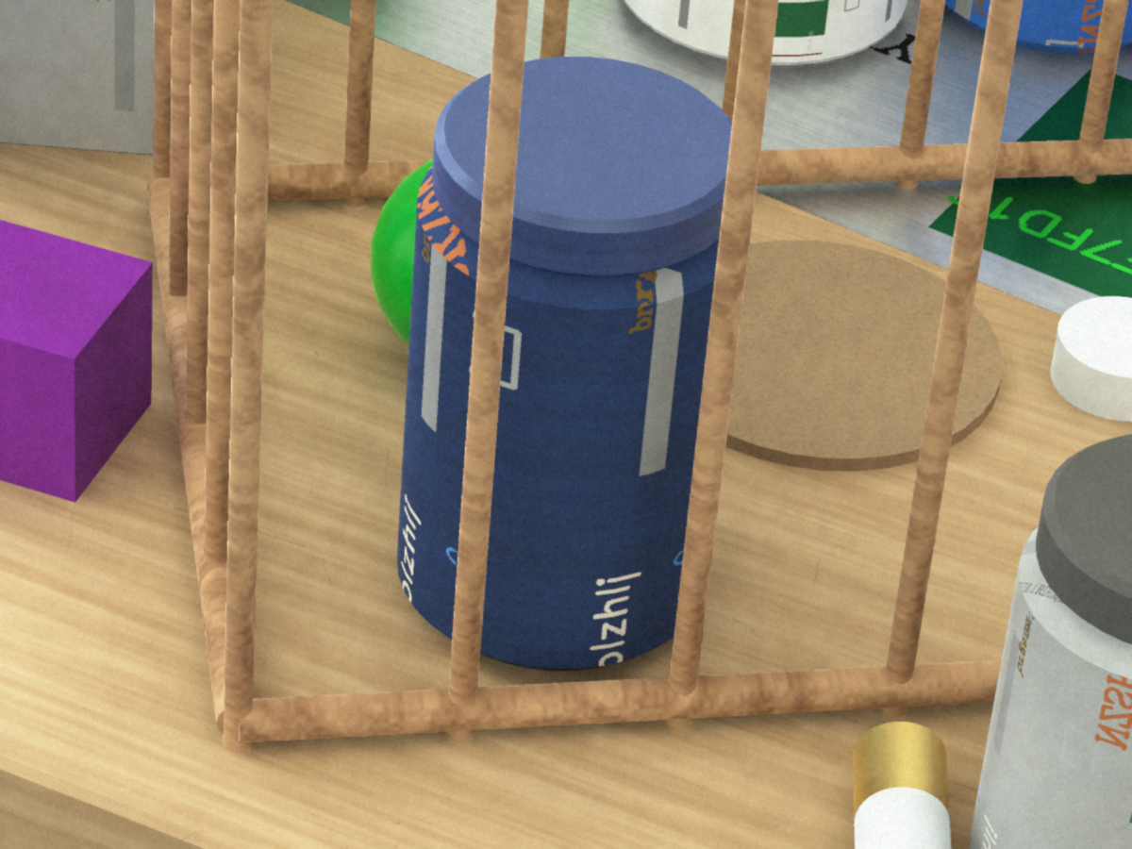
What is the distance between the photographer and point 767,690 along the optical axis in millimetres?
919

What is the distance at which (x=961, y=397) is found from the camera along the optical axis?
102.3 centimetres

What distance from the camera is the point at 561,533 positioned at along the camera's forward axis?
90.2cm

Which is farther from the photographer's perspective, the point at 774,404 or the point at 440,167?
the point at 774,404

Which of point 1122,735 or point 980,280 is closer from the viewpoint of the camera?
point 1122,735

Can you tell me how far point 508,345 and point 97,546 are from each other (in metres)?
0.139

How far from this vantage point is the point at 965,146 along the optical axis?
110.1cm

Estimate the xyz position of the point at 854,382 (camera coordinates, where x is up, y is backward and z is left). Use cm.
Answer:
(1.1, -102.5, -7.3)

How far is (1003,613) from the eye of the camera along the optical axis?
0.963 m

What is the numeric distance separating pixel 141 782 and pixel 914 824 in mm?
172

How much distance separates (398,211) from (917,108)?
16.6 cm

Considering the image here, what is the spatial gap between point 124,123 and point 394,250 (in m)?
0.123

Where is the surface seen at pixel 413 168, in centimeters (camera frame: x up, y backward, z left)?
(6.8, -107.5, 4.1)

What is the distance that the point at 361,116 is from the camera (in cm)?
106.0

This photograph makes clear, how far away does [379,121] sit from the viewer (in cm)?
111.2

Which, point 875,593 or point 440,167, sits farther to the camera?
point 875,593

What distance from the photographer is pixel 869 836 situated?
2.867ft
